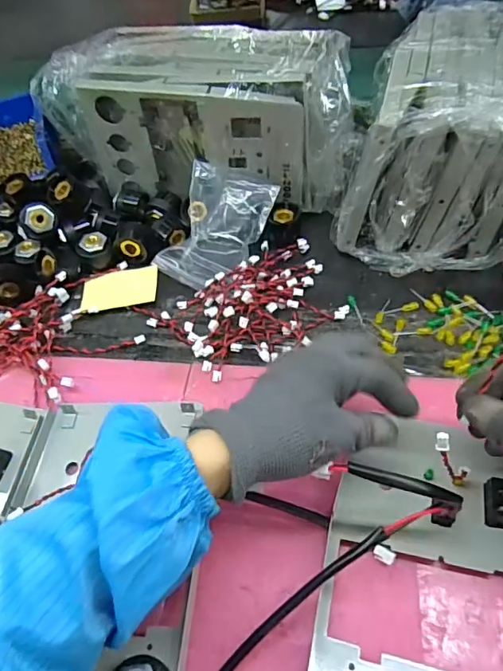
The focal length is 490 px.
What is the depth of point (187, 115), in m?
0.492
